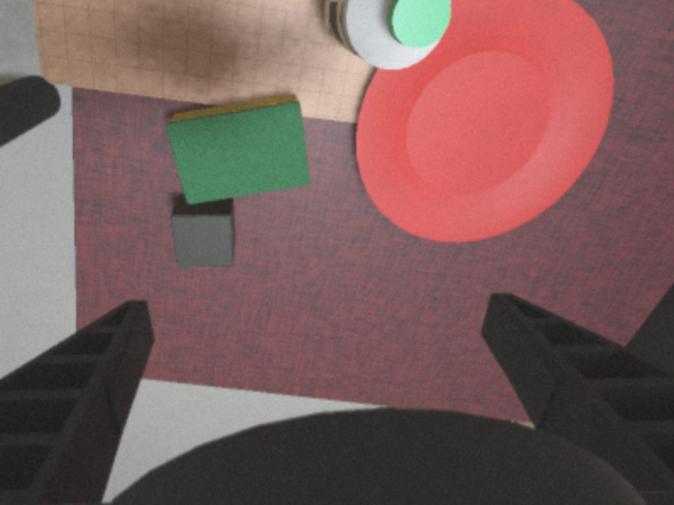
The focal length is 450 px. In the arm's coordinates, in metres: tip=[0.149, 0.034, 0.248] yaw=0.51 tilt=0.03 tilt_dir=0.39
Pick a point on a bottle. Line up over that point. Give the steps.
Bottle: pixel (384, 16)
Going straight down, the gripper lands at: (275, 90)
Gap right in the image ≈ 0.058 m
Gap up in the image ≈ 0.060 m
Image right, in the arm's axes = (cos(yaw), sin(yaw)) = (cos(0.51), sin(0.51)) = (0.873, 0.488)
Image up, in the arm's axes = (-sin(yaw), cos(yaw)) = (-0.488, 0.873)
Move = gap right * image right + gap up * image up = 0.058 * (0.873, 0.488) + 0.060 * (-0.488, 0.873) = (0.021, 0.081) m
Target = tip + move = (0.149, 0.034) + (0.021, 0.081) = (0.170, 0.115) m
Distance to move = sqrt(0.021^2 + 0.081^2) = 0.084 m
Already lined up (within 0.02 m)? 0.084 >= 0.02, so no
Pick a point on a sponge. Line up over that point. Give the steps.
Sponge: pixel (240, 149)
Going straight down, the gripper lands at: (275, 90)
Gap right in the image ≈ -0.031 m
Gap up in the image ≈ -0.040 m
Image right, in the arm's axes = (cos(yaw), sin(yaw)) = (cos(0.51), sin(0.51)) = (0.873, 0.488)
Image up, in the arm's axes = (-sin(yaw), cos(yaw)) = (-0.488, 0.873)
Move = gap right * image right + gap up * image up = -0.031 * (0.873, 0.488) + (-0.040) * (-0.488, 0.873) = (-0.008, -0.050) m
Target = tip + move = (0.149, 0.034) + (-0.008, -0.050) = (0.141, -0.016) m
Distance to move = sqrt((-0.008)^2 + (-0.050)^2) = 0.051 m
Already lined up (within 0.02 m)? 0.051 >= 0.02, so no
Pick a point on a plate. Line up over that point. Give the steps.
Plate: pixel (487, 115)
Going straight down, the gripper lands at: (275, 90)
Gap right in the image ≈ 0.190 m
Gap up in the image ≈ -0.026 m
Image right, in the arm's axes = (cos(yaw), sin(yaw)) = (cos(0.51), sin(0.51)) = (0.873, 0.488)
Image up, in the arm's axes = (-sin(yaw), cos(yaw)) = (-0.488, 0.873)
Move = gap right * image right + gap up * image up = 0.190 * (0.873, 0.488) + (-0.026) * (-0.488, 0.873) = (0.179, 0.070) m
Target = tip + move = (0.149, 0.034) + (0.179, 0.070) = (0.328, 0.104) m
Distance to move = sqrt(0.179^2 + 0.070^2) = 0.192 m
Already lined up (within 0.02 m)? 0.192 >= 0.02, so no
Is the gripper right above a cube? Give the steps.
Cube: pixel (203, 232)
Going straight down, the gripper lands at: (275, 90)
Gap right in the image ≈ -0.068 m
Gap up in the image ≈ -0.109 m
Image right, in the arm's axes = (cos(yaw), sin(yaw)) = (cos(0.51), sin(0.51)) = (0.873, 0.488)
Image up, in the arm's axes = (-sin(yaw), cos(yaw)) = (-0.488, 0.873)
Move = gap right * image right + gap up * image up = -0.068 * (0.873, 0.488) + (-0.109) * (-0.488, 0.873) = (-0.006, -0.128) m
Target = tip + move = (0.149, 0.034) + (-0.006, -0.128) = (0.143, -0.094) m
Distance to move = sqrt((-0.006)^2 + (-0.128)^2) = 0.128 m
Lined up (within 0.02 m)? 0.128 >= 0.02, so no
